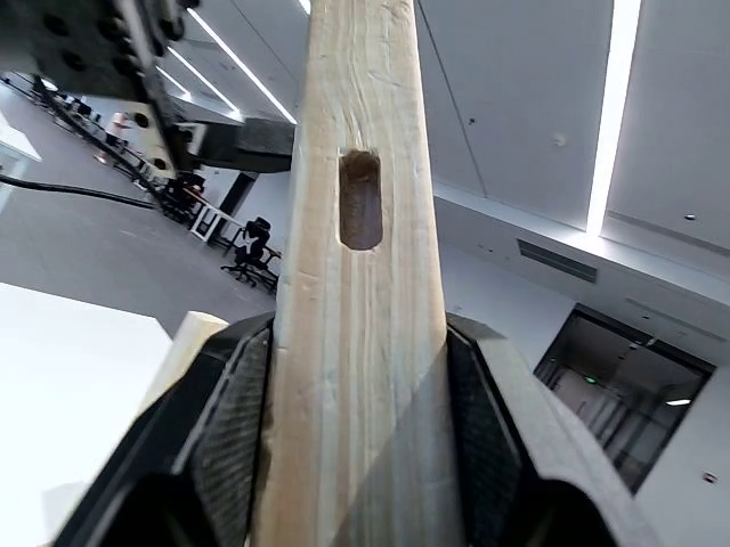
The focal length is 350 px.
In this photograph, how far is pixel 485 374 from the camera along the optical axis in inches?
2.55

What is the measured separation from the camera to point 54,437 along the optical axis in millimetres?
379

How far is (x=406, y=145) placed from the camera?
0.331 feet

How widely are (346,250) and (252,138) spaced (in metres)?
0.10

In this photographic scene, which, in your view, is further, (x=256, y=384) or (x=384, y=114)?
(x=384, y=114)

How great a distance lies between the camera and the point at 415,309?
0.271 feet

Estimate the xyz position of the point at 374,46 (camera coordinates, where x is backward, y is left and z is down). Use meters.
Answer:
(-0.113, -0.004, -0.081)

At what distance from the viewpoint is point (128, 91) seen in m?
0.12

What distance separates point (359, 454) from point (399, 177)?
2.81 inches

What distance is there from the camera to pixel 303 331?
0.08 meters

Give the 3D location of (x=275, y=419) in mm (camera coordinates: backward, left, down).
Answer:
(-74, 19, 27)

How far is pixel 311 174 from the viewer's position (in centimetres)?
9.5

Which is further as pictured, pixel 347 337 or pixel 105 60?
pixel 105 60

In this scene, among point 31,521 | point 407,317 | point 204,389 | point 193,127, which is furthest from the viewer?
point 31,521

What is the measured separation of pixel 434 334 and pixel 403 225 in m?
0.03

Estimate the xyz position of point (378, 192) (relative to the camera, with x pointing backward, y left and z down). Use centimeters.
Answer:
(-9.5, -0.4, -2.8)

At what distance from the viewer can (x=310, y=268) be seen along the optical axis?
8.6cm

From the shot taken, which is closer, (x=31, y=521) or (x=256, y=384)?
(x=256, y=384)

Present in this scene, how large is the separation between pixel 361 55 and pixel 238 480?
0.12 meters

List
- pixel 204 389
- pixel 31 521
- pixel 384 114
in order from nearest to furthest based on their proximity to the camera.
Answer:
pixel 204 389, pixel 384 114, pixel 31 521

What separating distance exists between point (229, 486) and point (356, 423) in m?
0.03

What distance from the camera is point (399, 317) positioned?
0.08 metres
